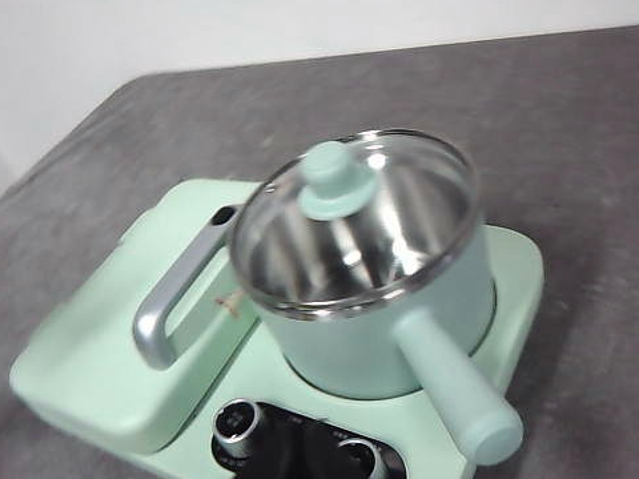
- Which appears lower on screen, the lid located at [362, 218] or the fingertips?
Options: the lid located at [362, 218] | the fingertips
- the fingertips
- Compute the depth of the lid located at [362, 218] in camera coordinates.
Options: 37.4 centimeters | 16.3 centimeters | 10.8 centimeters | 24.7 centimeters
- 37.4 centimeters
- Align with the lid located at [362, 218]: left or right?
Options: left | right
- right
